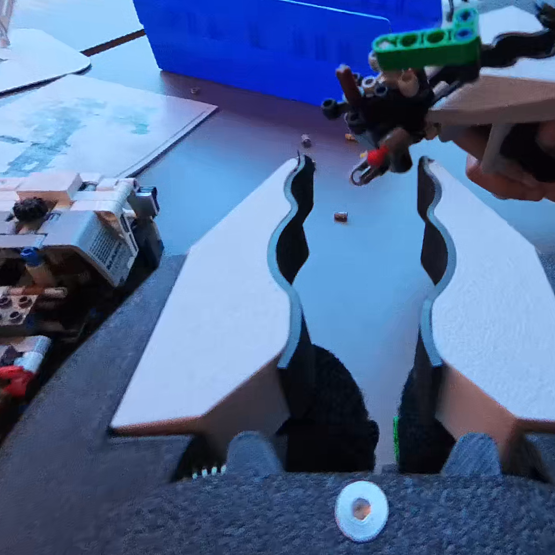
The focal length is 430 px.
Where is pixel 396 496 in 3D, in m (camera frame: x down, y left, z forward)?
(0.025, -0.015, 0.054)

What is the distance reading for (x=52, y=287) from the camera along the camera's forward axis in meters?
0.242

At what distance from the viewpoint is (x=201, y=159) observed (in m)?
0.377

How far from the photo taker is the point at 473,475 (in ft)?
0.185

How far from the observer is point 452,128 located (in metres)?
0.198

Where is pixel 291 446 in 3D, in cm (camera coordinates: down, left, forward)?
(7.2, -1.0, 20.7)

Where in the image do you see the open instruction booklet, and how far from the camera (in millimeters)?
[43, 124], 420 millimeters

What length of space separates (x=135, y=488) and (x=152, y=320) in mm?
30

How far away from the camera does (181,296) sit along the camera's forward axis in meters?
0.091

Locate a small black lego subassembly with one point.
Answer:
[383,108]

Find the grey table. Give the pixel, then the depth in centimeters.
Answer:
(243, 141), 39.3 centimeters

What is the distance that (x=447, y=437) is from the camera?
19.3 centimetres

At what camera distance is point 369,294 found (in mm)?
270

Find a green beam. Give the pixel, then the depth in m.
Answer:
[428, 46], 0.109 m

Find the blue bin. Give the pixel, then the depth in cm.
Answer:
[277,19], 37.2 cm

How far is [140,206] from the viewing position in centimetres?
27.0
